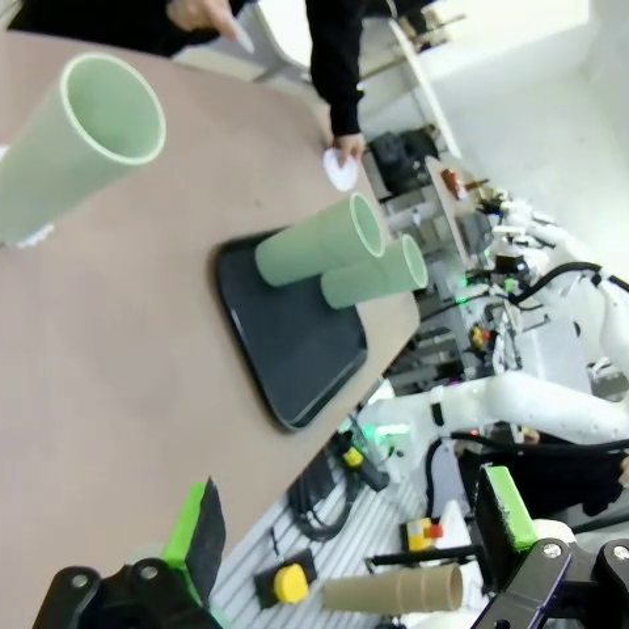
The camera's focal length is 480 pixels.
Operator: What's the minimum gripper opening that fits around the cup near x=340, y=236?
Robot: 68 millimeters
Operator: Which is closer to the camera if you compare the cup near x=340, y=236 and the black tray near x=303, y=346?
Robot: The cup
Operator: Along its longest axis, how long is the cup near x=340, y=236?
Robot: 171 millimeters
